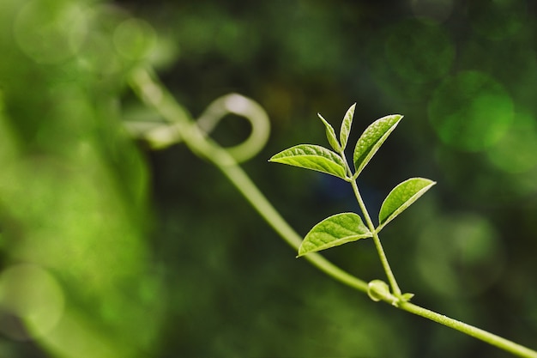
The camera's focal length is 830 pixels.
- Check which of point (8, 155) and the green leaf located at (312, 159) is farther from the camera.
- Of point (8, 155) and the green leaf located at (312, 159), the one sitting further away is point (8, 155).
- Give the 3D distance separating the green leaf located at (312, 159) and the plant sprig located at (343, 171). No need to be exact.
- The green leaf located at (312, 159) and the plant sprig located at (343, 171) are 1 centimeter apart.
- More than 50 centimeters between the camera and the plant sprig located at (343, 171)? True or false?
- False.
